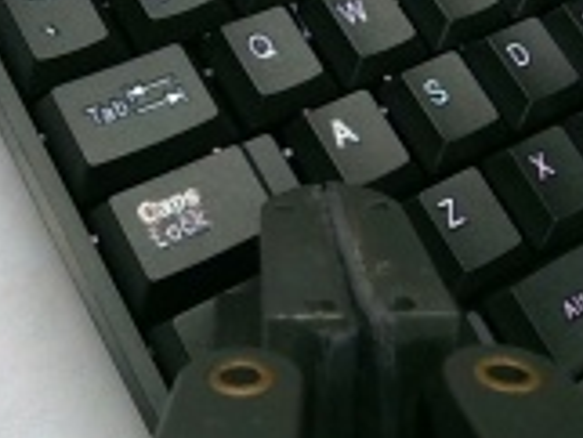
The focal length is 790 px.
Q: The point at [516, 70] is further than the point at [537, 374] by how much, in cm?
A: 6.6 centimetres
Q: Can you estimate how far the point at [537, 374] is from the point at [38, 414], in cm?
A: 7.7 centimetres
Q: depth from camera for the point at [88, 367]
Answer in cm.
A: 12.0 centimetres
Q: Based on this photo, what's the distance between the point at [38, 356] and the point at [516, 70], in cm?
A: 9.1 centimetres
